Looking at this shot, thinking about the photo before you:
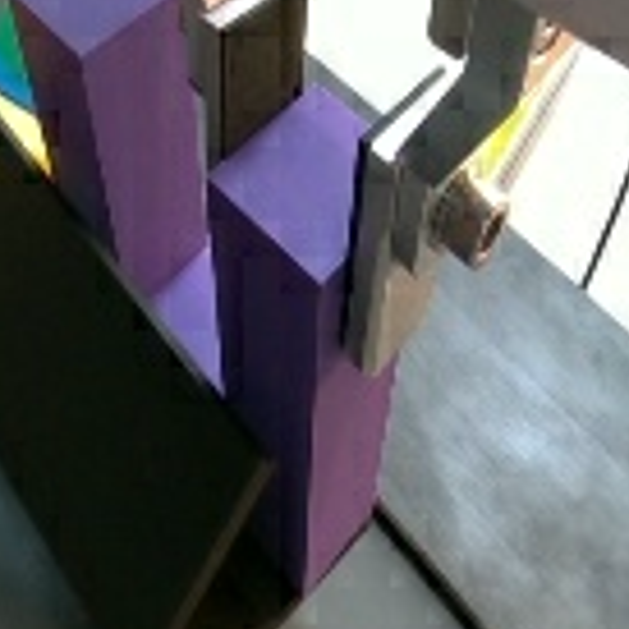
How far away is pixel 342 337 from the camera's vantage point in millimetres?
139

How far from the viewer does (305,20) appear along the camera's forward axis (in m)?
0.140

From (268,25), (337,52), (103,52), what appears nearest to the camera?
(268,25)

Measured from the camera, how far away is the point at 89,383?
0.165 metres

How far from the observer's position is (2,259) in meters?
0.183

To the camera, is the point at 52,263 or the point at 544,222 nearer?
the point at 52,263

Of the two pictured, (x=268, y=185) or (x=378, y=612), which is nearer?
(x=268, y=185)

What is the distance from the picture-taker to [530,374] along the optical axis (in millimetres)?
433

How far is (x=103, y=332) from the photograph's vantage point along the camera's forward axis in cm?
16.5

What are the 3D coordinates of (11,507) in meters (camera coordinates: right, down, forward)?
(-0.072, 0.034, 0.164)

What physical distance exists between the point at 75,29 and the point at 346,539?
119mm

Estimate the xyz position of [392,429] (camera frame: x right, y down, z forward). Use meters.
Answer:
(0.043, 0.048, 0.400)

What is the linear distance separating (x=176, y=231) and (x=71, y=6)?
55 millimetres

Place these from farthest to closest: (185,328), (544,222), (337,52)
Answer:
(337,52), (544,222), (185,328)

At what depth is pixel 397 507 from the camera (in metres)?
0.373

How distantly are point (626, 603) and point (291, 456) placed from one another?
0.269 meters

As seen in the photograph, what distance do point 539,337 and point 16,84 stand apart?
12.41 inches

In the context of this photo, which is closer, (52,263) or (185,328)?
(52,263)

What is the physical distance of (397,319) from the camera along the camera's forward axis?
129mm

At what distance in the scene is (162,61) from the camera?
0.172 meters

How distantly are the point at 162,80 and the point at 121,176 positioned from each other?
0.020 m

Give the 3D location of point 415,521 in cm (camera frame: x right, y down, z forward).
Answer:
(5.2, 8.0, 37.0)
